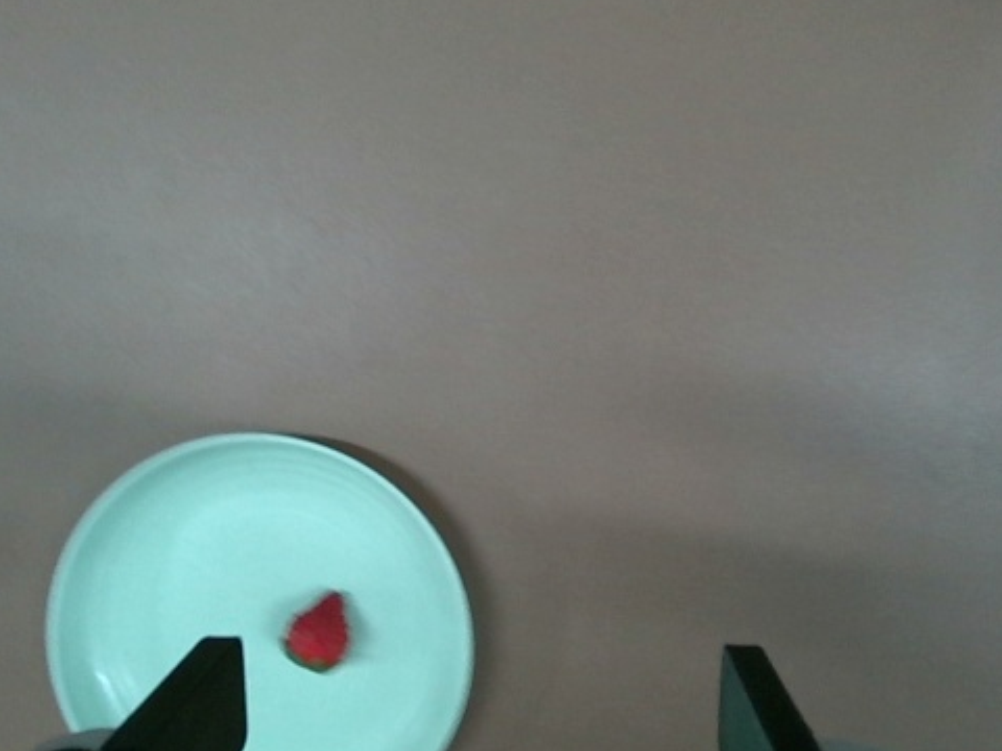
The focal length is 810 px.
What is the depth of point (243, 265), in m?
0.393
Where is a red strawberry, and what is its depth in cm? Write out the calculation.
Pixel: (316, 635)
Edges: (296, 661), (345, 612)
Size in the image = √((345 - 296)² + (661 - 612)²) = 69 px
True size ≈ 3.1 cm
Distance from the camera = focal length × true size / size in the image = 810 × 3.1 / 69 = 36.4 cm
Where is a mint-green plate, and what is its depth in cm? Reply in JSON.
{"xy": [224, 533], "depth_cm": 39.6}
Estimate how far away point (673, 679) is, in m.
0.403
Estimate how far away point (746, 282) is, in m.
0.391
